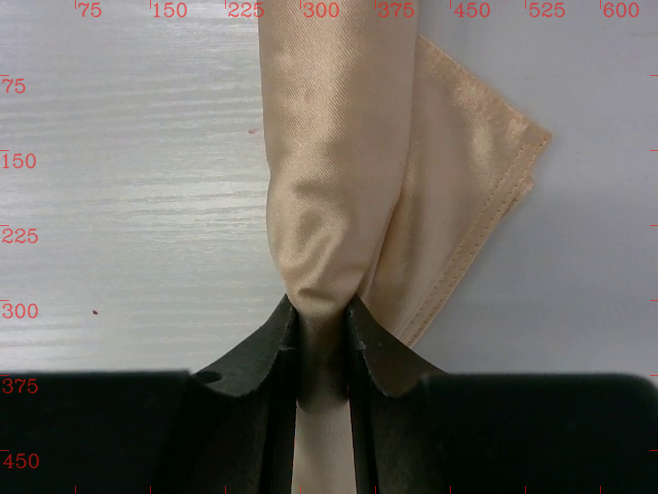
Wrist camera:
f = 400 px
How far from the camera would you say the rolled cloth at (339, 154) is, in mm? Roughly 106 mm.
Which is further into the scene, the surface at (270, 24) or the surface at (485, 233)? The surface at (485, 233).
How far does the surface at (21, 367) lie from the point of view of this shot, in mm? Roughly 169 mm.
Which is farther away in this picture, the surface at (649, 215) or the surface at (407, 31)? The surface at (649, 215).
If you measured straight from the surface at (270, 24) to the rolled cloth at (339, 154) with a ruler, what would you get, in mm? Roughly 45 mm.
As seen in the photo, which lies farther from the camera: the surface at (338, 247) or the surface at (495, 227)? The surface at (495, 227).
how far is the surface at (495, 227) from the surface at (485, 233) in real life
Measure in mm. Roughly 5 mm.
